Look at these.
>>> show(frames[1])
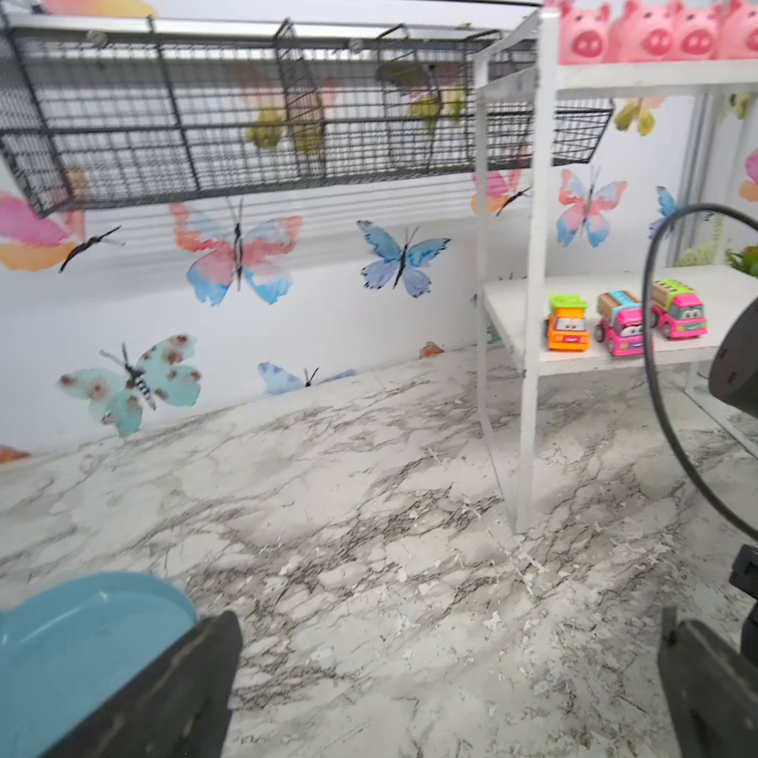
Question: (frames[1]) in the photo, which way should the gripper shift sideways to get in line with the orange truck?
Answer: right

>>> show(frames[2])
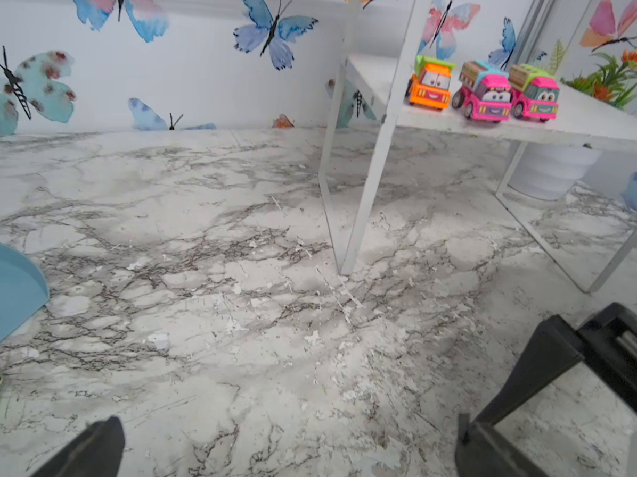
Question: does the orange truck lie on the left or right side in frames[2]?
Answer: right

